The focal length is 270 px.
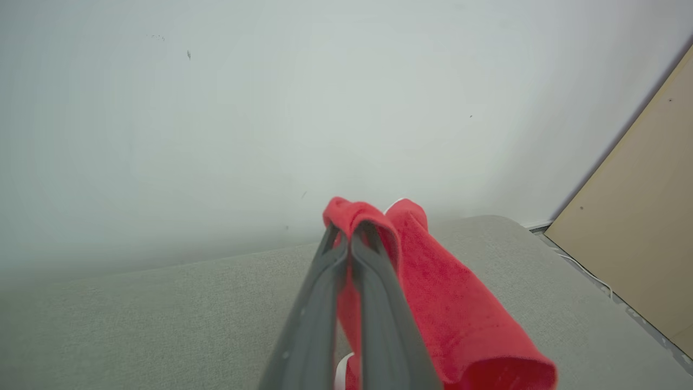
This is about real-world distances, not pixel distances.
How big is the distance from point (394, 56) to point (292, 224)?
0.367m

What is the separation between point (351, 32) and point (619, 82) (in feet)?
2.697

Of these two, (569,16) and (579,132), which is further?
(579,132)

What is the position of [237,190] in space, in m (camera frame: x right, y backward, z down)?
(-0.189, -0.456, 0.005)

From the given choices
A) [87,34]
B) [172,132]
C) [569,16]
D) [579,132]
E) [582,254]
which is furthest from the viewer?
[582,254]

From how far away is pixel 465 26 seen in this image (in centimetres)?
44.7

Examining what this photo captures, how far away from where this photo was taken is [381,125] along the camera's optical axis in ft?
1.623

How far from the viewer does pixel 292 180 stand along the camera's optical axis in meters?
0.487

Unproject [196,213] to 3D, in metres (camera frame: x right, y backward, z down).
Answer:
(-0.258, -0.451, 0.044)

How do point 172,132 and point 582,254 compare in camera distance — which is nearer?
point 172,132

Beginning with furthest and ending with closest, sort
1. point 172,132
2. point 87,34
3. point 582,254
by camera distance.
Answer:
point 582,254
point 172,132
point 87,34

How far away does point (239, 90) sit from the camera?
37.1 centimetres

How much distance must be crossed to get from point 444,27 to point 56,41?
52.1 centimetres

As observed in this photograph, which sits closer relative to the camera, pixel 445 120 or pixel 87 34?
pixel 87 34

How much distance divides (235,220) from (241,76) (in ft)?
0.840

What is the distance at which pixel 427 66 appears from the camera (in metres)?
0.462

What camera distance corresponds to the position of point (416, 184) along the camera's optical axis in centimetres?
62.2

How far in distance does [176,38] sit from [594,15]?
797mm

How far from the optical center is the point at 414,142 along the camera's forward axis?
549mm

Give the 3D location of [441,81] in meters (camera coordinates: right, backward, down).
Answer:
(0.177, -0.491, -0.198)

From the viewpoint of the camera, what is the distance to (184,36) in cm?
31.4

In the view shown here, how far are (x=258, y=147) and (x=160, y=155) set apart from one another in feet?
0.455

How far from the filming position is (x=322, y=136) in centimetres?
46.1
